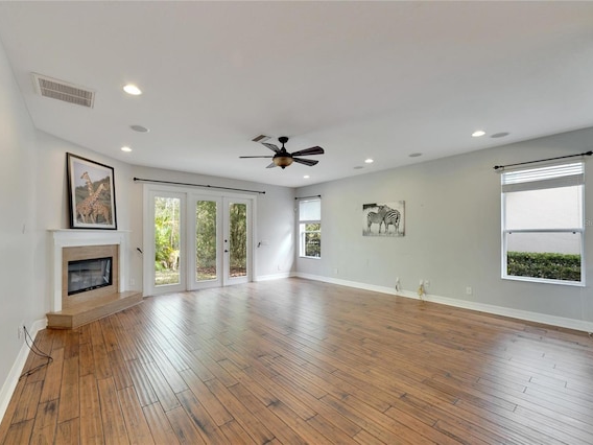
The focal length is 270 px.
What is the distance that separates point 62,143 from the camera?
13.1 ft

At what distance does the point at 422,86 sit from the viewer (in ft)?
8.59

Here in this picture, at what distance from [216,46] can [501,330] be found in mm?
4728

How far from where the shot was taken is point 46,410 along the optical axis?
2.01 meters

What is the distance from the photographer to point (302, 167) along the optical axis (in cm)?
577

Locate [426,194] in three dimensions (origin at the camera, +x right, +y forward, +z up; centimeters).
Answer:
(256, 551, 55)

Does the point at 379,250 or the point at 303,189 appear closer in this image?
the point at 379,250

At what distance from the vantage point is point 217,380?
2.46m

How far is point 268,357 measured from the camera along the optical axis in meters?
2.93

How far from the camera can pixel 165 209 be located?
5918mm

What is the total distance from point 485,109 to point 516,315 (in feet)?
10.7

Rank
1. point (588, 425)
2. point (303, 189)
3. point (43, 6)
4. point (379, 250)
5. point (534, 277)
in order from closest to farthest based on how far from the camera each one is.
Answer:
point (43, 6) < point (588, 425) < point (534, 277) < point (379, 250) < point (303, 189)

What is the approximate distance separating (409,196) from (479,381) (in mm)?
3862

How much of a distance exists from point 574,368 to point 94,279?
6.53 meters

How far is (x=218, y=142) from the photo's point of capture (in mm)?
4131

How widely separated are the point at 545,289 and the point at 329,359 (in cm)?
357

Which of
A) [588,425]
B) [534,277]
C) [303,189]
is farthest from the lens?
[303,189]

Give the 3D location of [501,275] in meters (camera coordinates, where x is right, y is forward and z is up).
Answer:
(3.31, 4.56, -0.85)

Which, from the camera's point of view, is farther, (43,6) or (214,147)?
(214,147)

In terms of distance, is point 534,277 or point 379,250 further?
point 379,250

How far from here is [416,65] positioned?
7.49ft

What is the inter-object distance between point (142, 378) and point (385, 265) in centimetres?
502

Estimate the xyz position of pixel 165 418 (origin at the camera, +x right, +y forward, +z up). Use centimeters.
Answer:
(-95, 195, -142)
